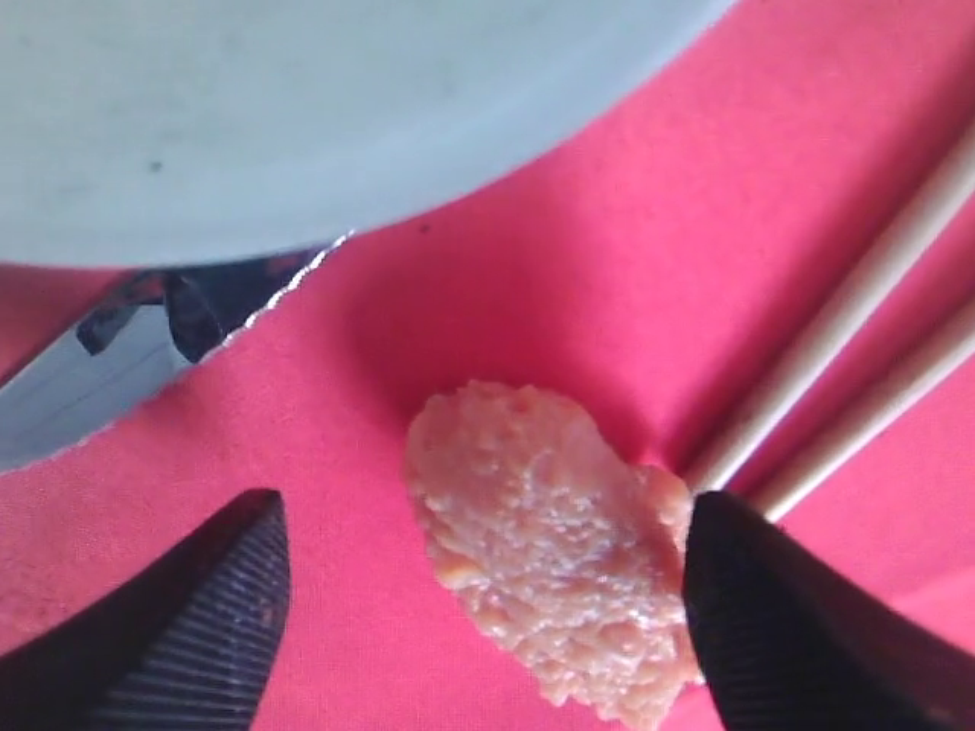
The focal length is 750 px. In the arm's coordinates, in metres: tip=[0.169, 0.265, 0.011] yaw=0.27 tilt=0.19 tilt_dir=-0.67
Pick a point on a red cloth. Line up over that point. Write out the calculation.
Red cloth: at (501, 291)
Where the gripper would land: (494, 547)
Error right in the image ~ 0.003 m
Error up in the image ~ 0.034 m
Image right, in the arm's axes = (cos(yaw), sin(yaw)) = (cos(0.27), sin(0.27)) = (0.964, 0.267)
Image up, in the arm's axes = (-sin(yaw), cos(yaw)) = (-0.267, 0.964)
Move = error right * image right + error up * image up = 0.003 * (0.964, 0.267) + 0.034 * (-0.267, 0.964) = (-0.006, 0.034) m
New position = tip + move = (0.169, 0.265) + (-0.006, 0.034) = (0.163, 0.299) m
Length of the move = sqrt((-0.006)**2 + 0.034**2) = 0.035 m
Lined up before moving (within 0.02 m)? 0.035 >= 0.02, so no
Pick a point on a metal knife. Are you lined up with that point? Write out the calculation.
Metal knife: at (122, 358)
Where the gripper would land: (494, 547)
Error right in the image ~ -0.056 m
Error up in the image ~ 0.027 m
Image right, in the arm's axes = (cos(yaw), sin(yaw)) = (cos(0.27), sin(0.27)) = (0.964, 0.267)
Image up, in the arm's axes = (-sin(yaw), cos(yaw)) = (-0.267, 0.964)
Move = error right * image right + error up * image up = -0.056 * (0.964, 0.267) + 0.027 * (-0.267, 0.964) = (-0.061, 0.011) m
New position = tip + move = (0.169, 0.265) + (-0.061, 0.011) = (0.108, 0.276) m
Length of the move = sqrt((-0.061)**2 + 0.011**2) = 0.062 m
Lined up (within 0.02 m)? 0.062 >= 0.02, so no
